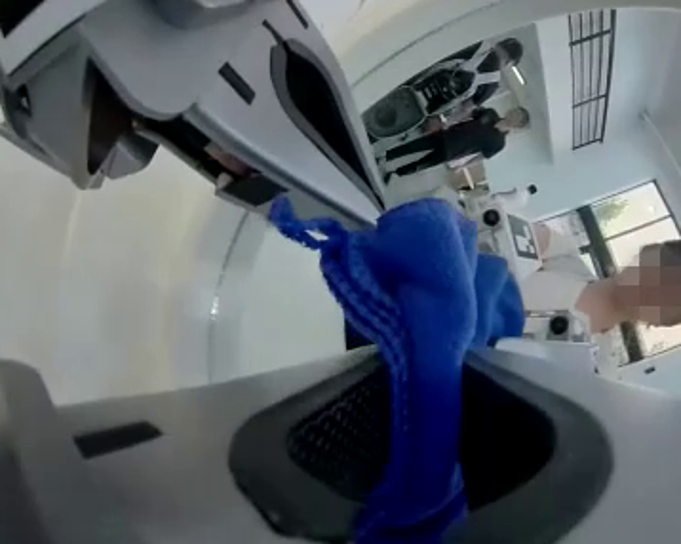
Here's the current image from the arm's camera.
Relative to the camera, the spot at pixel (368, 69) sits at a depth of 0.218 m.
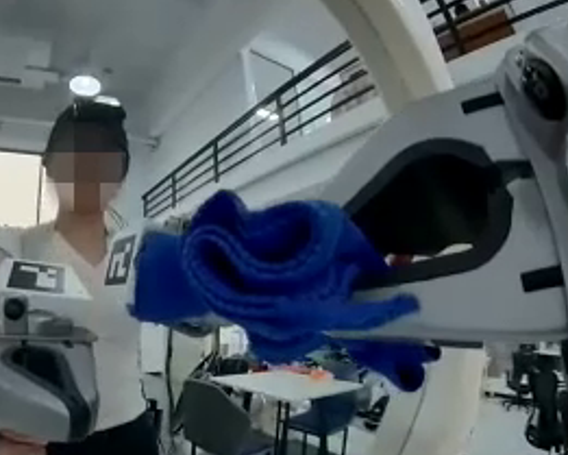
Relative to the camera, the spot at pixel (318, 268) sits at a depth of 0.108 m.
